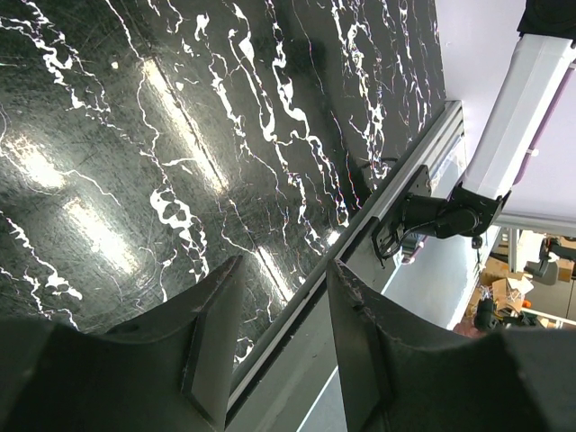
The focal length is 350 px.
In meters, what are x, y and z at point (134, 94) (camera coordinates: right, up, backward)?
(-0.110, 0.088, -0.247)

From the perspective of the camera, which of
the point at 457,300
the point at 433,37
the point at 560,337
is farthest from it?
the point at 457,300

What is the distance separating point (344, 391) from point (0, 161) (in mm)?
223

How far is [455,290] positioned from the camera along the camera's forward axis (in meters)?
0.899

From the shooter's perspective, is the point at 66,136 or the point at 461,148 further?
the point at 461,148

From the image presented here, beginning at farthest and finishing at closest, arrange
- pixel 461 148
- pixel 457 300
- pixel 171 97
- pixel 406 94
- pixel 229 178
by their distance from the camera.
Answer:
pixel 457 300
pixel 461 148
pixel 406 94
pixel 229 178
pixel 171 97

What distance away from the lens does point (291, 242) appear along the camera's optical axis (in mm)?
396

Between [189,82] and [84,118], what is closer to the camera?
[84,118]

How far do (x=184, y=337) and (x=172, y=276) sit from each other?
0.242 meters

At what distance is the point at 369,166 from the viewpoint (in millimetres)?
496

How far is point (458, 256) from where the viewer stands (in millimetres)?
869

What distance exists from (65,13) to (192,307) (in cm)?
22.2

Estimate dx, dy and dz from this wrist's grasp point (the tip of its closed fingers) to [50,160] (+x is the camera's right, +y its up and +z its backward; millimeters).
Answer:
(-146, 56, -67)

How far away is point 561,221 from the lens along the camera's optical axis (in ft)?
2.515

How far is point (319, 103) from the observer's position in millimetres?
396

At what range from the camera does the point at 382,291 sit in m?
0.578

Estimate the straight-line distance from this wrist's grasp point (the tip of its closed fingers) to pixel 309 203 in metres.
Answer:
0.264

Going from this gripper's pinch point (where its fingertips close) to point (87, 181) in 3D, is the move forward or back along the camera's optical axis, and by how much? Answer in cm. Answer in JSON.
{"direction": "forward", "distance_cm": 8.4}

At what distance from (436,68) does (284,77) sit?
396 mm

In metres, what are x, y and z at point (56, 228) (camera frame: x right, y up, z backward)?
(-0.150, -0.006, -0.224)

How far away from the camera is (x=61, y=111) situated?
216 millimetres

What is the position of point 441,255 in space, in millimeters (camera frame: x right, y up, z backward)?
(338, -80, -777)

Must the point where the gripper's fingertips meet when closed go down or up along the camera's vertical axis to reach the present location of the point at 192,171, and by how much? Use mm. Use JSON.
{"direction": "up", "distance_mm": 59}

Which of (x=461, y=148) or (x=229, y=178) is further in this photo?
(x=461, y=148)

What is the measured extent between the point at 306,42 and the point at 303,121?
0.080m

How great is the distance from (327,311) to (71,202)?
0.337m

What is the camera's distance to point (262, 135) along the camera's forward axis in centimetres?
34.1
